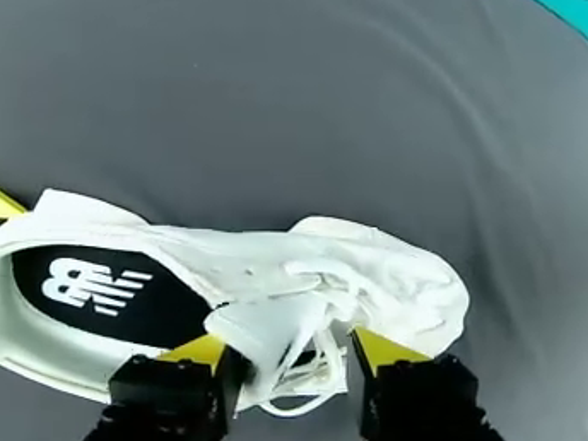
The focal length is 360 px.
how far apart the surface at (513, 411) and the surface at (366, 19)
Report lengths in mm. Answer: approx. 418 mm
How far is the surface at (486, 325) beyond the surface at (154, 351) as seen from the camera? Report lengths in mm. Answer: approx. 102 mm
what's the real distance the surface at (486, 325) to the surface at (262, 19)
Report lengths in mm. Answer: approx. 314 mm
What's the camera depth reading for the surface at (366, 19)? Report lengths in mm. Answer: approx. 249 mm
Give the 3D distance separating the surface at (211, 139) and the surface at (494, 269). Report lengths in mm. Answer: approx. 259 mm
